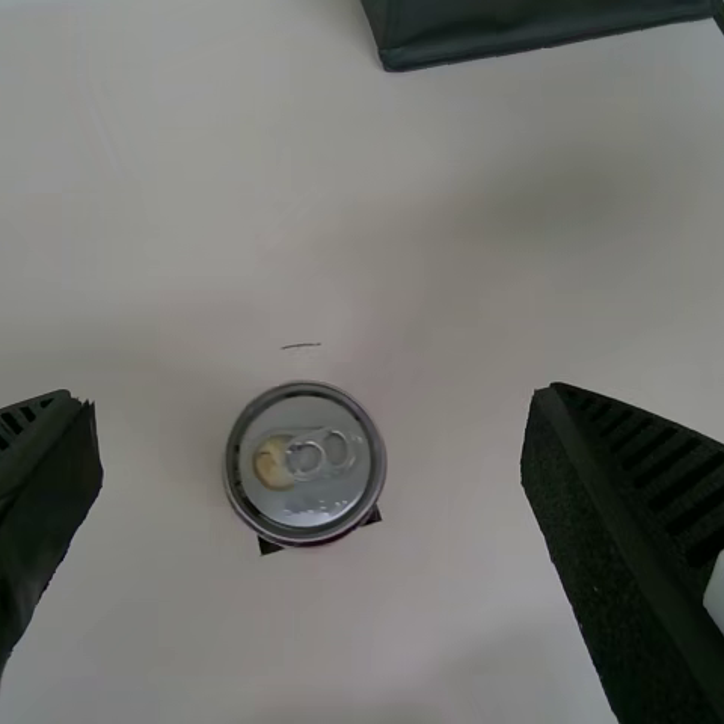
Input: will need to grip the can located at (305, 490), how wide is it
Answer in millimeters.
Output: 94
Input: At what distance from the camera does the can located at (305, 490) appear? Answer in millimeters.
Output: 336
